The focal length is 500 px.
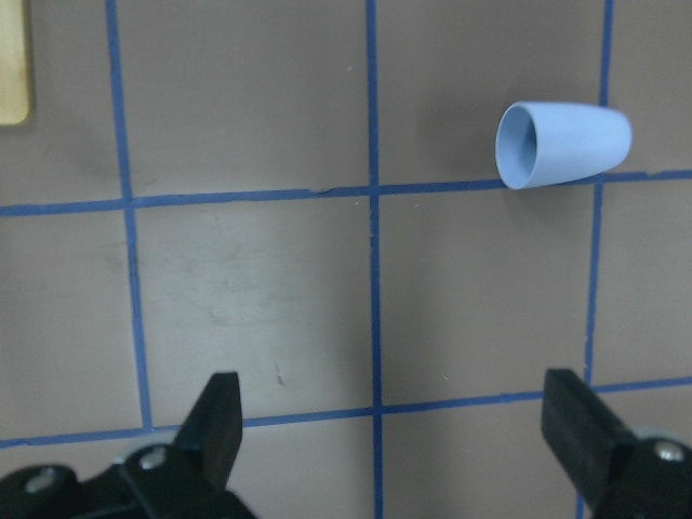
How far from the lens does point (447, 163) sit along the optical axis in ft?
1.66

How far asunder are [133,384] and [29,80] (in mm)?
272

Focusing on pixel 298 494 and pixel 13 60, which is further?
pixel 298 494

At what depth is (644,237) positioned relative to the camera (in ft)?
1.86

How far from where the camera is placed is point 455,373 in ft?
1.72

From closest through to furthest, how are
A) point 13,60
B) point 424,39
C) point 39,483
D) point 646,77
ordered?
1. point 39,483
2. point 13,60
3. point 424,39
4. point 646,77

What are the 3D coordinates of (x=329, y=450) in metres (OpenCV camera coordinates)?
(-0.021, 0.191, 0.497)

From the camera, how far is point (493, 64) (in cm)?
51.3

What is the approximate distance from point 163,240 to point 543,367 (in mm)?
414

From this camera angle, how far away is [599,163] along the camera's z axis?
465 millimetres

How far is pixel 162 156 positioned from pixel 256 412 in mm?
251

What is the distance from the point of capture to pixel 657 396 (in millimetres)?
592

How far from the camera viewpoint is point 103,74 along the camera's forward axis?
16.53 inches

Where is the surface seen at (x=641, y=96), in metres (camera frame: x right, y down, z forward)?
(0.318, -0.177, 0.545)

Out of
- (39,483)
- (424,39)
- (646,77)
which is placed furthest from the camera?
(646,77)

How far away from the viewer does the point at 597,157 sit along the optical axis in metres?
0.46

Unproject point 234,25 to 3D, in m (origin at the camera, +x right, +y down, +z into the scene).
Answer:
(-0.104, -0.208, 0.446)

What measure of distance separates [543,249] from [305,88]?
0.992 ft

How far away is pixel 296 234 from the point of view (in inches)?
18.46

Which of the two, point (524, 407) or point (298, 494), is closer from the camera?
point (298, 494)

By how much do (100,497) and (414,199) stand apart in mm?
427

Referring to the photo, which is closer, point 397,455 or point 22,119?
point 22,119

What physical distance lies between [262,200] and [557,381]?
365 millimetres
